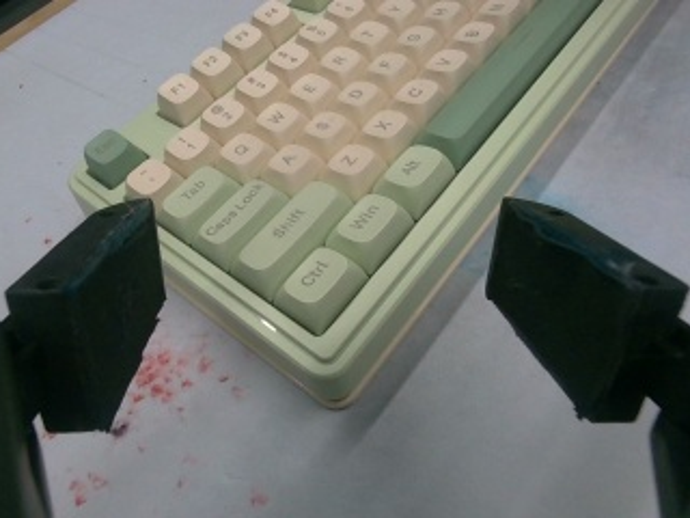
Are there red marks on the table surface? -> Yes, there are.
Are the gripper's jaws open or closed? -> Open
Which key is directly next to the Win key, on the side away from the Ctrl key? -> The Alt key is next to the Win key on that side.
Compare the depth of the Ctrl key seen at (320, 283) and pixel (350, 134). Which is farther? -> pixel (350, 134)
